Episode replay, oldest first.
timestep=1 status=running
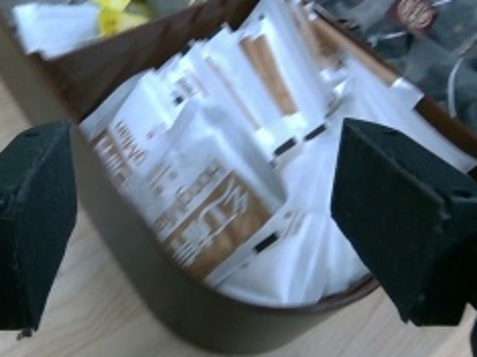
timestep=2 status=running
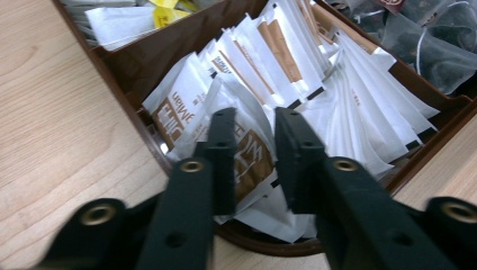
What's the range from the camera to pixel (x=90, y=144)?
around 6.0 inches
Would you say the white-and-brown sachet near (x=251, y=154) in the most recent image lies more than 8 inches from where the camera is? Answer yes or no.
no
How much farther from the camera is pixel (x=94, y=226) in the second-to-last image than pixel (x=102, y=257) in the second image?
5.0 inches
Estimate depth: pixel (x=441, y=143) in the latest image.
around 4.0 inches
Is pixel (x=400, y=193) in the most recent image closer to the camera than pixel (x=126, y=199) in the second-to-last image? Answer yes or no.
no
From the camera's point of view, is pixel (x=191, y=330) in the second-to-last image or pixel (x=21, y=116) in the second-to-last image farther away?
pixel (x=21, y=116) in the second-to-last image
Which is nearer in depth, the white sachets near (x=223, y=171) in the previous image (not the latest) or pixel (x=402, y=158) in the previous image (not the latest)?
pixel (x=402, y=158) in the previous image (not the latest)
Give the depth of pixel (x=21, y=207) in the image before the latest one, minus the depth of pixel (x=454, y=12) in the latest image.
-2.9 inches
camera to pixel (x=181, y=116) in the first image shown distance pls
around 6.0 inches
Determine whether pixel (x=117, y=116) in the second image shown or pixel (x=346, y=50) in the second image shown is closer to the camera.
pixel (x=346, y=50) in the second image shown
